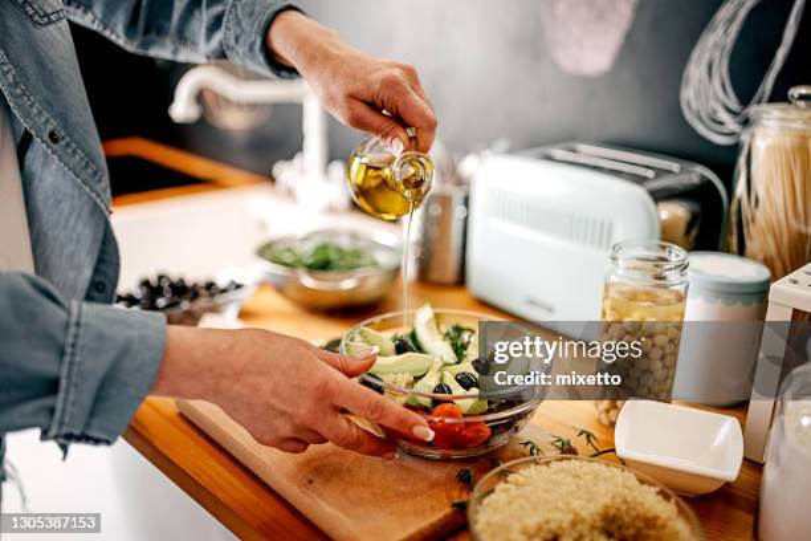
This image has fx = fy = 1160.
Set the gripper width for the jar of chickpeas located at 643,320: how wide is it?

Approximately 0.079 metres.

Longest side of the jar of chickpeas located at 643,320 — how long?

Maybe 0.184 metres.

Tell me how wide the glass bowl of greens located at 444,379 is.

Maybe 0.179 metres.

How much distance lies between the stainless steel bowl located at 335,280 and the glass jar with lid located at 775,186, point to point?

approx 0.533 metres

